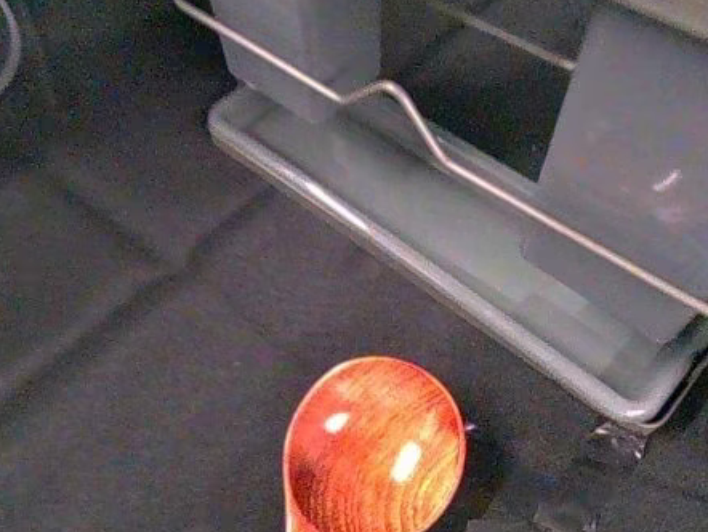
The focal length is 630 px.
Query: Need to know the nearer one: the surface at <279, 276> or the surface at <700, 465>.
Result: the surface at <700, 465>
Query: Determine the distance from the surface at <120, 372> to the surface at <284, 56>.
Result: 14.5 cm
Query: From this vantage point, how far off is the surface at <284, 56>?
Result: 24.6 cm
Query: is the camera less than 60 cm away from the surface at <120, 372>
Result: yes
Query: Give me the range from the camera to the surface at <330, 460>.
Result: 22.3 cm
Query: Camera distance of the surface at <213, 7>?
Result: 25.6 cm
